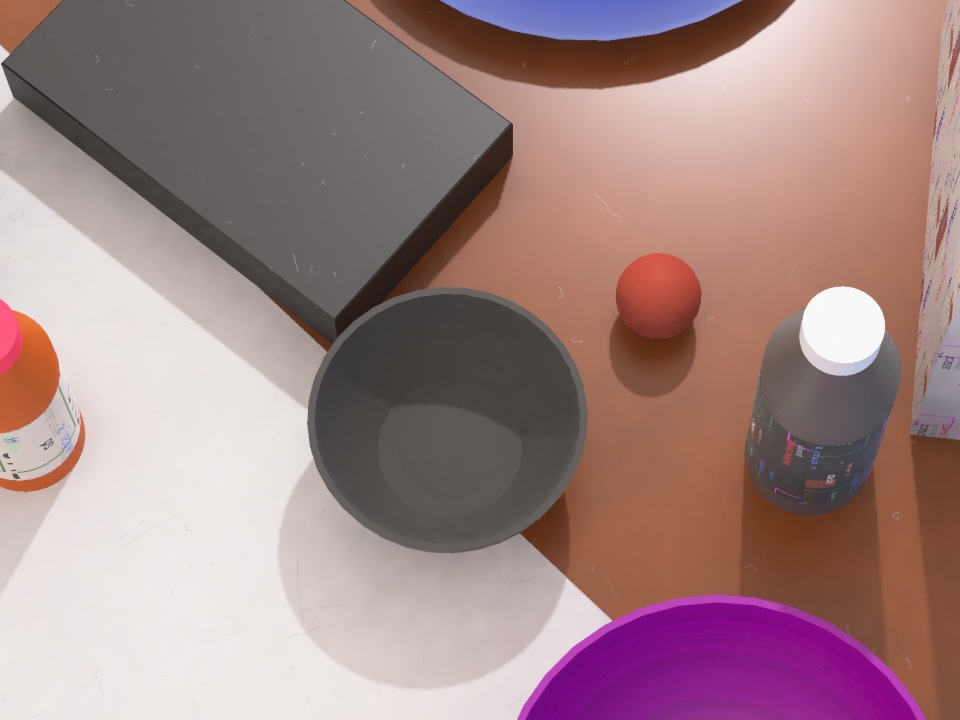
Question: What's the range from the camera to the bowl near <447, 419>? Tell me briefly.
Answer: 1.22 metres, roughly.

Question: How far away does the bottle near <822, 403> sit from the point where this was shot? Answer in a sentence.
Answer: The camera is 1.11 metres from the bottle near <822, 403>.

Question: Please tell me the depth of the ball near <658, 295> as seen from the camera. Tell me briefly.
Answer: 1.21 metres or so.

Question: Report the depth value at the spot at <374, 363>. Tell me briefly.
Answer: Around 1.22 metres.

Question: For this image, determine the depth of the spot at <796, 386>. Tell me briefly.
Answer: Roughly 1.11 metres from the viewpoint.

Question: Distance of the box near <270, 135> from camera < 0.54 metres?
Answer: Nope

